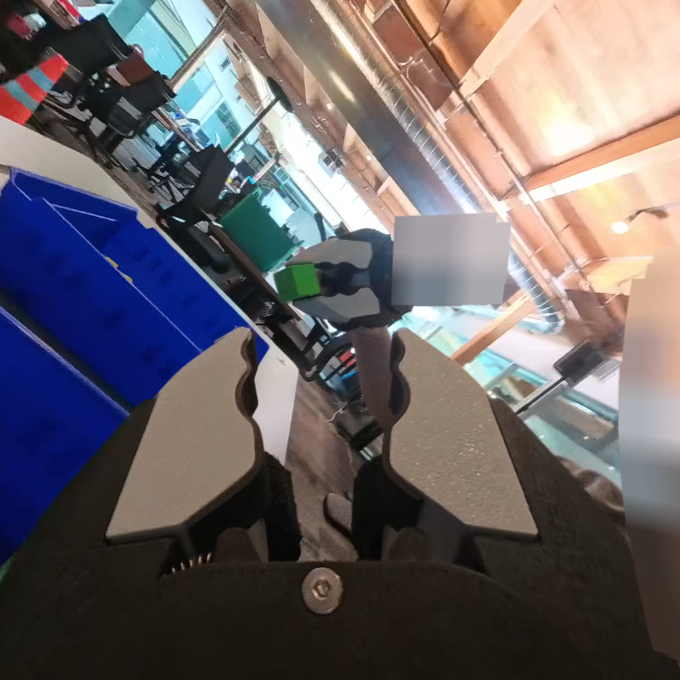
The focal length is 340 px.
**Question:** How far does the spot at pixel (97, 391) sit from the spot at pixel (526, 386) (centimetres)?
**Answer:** 552.2 cm

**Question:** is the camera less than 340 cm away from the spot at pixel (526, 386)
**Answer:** nope

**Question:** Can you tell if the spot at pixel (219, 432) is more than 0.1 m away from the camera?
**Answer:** nope

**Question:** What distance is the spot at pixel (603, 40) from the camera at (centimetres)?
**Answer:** 251.7 cm

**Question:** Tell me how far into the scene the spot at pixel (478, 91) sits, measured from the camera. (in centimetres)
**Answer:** 369.8 cm

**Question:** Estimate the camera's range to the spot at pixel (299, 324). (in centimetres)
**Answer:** 290.1 cm

